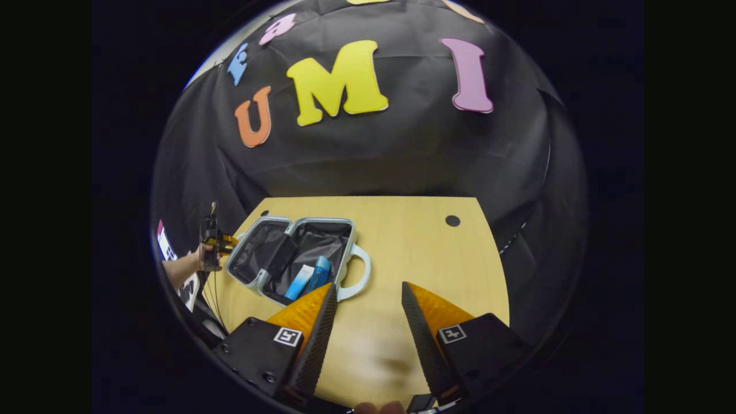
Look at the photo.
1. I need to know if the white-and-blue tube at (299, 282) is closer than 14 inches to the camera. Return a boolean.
False
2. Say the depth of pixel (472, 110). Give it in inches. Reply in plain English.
It's roughly 17.2 inches from the lens.
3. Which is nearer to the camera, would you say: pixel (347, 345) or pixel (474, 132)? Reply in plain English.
It looks like pixel (347, 345) is nearer.
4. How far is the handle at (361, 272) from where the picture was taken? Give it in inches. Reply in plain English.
Looks like 19.5 inches.
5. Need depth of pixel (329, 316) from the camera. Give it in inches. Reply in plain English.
Roughly 4.4 inches from the viewpoint.
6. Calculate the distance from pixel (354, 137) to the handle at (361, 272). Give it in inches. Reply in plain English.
They're about 20.5 inches apart.
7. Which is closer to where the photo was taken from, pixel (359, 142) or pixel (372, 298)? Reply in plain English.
Pixel (372, 298) is in front.
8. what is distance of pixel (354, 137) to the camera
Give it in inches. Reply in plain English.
The camera is 24.5 inches from pixel (354, 137).
